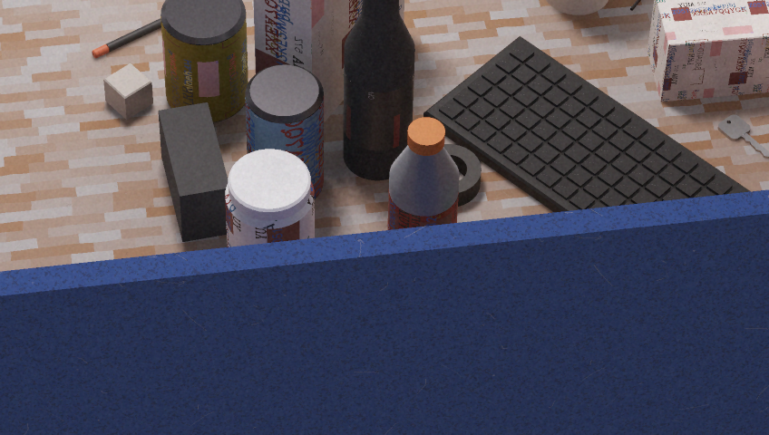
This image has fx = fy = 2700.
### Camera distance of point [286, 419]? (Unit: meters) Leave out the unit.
1.88

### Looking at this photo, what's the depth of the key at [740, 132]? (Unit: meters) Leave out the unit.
2.41

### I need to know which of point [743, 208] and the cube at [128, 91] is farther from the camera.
cube at [128, 91]

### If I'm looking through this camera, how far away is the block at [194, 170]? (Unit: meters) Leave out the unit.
2.29

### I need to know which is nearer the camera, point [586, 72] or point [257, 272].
point [257, 272]

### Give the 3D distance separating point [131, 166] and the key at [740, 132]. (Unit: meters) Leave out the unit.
0.54

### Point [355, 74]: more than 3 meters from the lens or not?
No

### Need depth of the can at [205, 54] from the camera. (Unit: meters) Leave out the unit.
2.33

